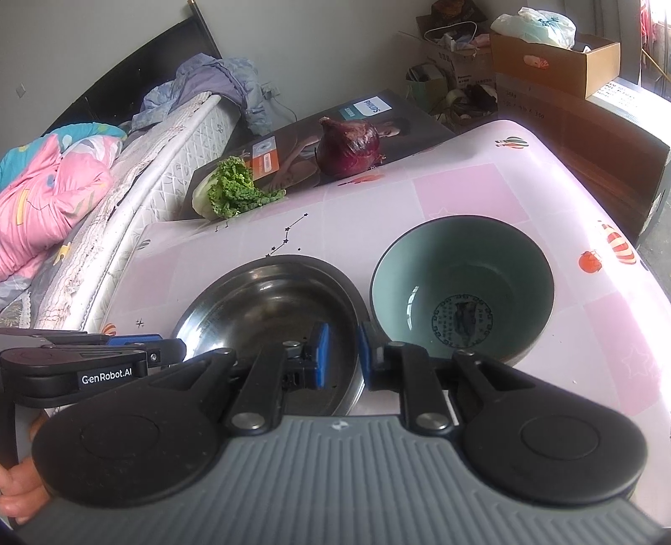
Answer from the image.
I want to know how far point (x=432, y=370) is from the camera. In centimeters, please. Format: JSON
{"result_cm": 7.9}
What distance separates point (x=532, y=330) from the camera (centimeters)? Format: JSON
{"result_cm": 14.9}
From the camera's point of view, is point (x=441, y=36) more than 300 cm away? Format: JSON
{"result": false}
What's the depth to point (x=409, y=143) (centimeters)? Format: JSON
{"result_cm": 49.5}
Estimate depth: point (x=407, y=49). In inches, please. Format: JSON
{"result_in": 54.7}
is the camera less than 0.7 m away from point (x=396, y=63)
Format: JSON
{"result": false}
